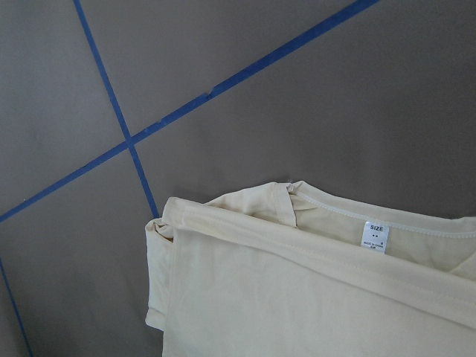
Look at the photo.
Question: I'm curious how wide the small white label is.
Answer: Around 2.0 centimeters

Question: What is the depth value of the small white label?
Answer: Around 30.4 centimeters

